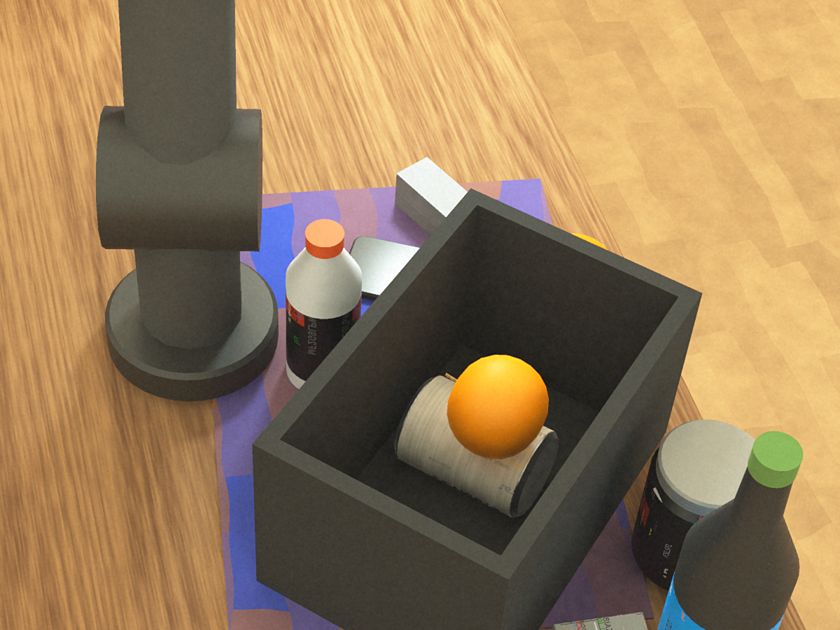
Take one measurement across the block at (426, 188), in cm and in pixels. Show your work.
Real size ≈ 5.0 cm
Endpoints: (406, 212), (442, 171)
Apparent size = sqrt((442 - 406)^2 + (212 - 171)^2) = 55 px
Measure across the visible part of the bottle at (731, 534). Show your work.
Real size ≈ 6.6 cm
Endpoints: (695, 523), (796, 554)
Apparent size = sqrt((796 - 695)^2 + (554 - 523)^2) = 106 px
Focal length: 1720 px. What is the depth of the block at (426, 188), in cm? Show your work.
Distance = focal length * real size / apparent size = 1720 * 5.0 / 55 = 156.4 cm
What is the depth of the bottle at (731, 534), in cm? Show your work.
Distance = focal length * real size / apparent size = 1720 * 6.6 / 106 = 107.1 cm
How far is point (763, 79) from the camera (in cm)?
294.6
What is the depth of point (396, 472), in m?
1.367
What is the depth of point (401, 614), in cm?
121.3
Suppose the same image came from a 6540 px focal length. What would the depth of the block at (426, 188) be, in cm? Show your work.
Distance = focal length * real size / apparent size = 6540 * 5.0 / 55 = 594.5 cm
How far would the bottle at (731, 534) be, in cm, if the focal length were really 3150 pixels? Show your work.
Distance = focal length * real size / apparent size = 3150 * 6.6 / 106 = 196.1 cm
